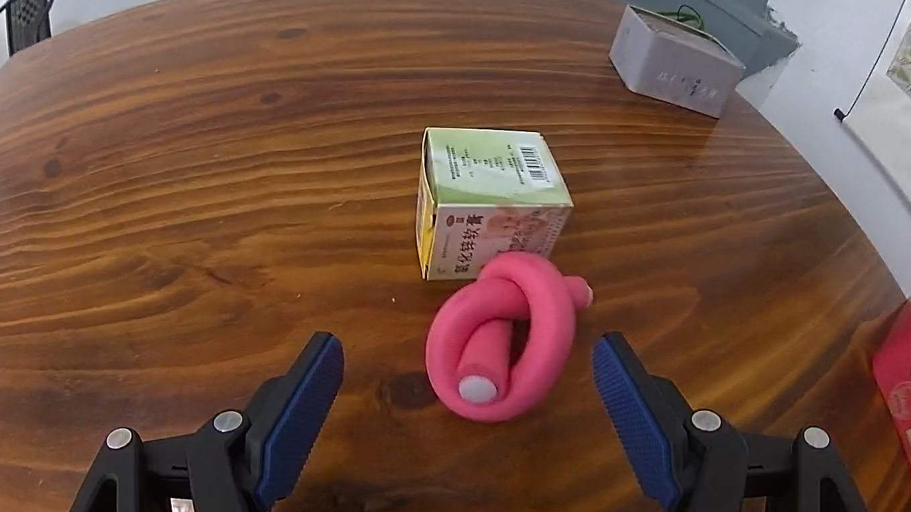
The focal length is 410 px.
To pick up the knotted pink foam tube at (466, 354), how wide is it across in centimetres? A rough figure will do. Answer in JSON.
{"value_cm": 4}
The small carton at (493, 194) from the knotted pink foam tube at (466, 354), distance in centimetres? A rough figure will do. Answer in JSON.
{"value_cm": 5}
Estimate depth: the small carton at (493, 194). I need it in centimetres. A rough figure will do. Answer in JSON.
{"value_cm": 14}
